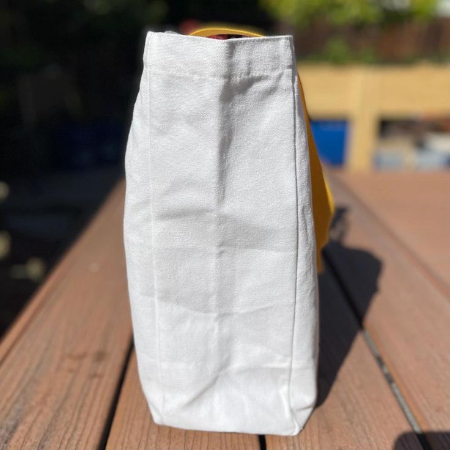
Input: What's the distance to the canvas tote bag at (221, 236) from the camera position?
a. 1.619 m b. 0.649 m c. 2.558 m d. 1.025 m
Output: b
